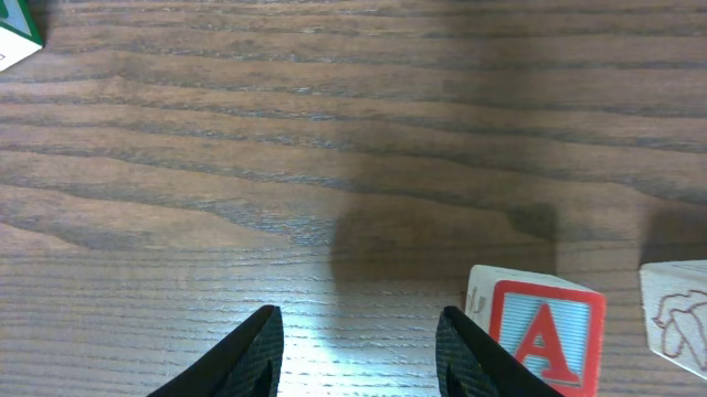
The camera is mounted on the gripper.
pixel (579,269) further from lens than pixel (7,238)
Return a boolean. false
Depth to pixel (486,143), please. 12.9 cm
What depth does the camera see pixel (587,257) at? 12.4 cm
Is the separation between pixel (387,179) and the camera under 30 cm? Return a boolean. true
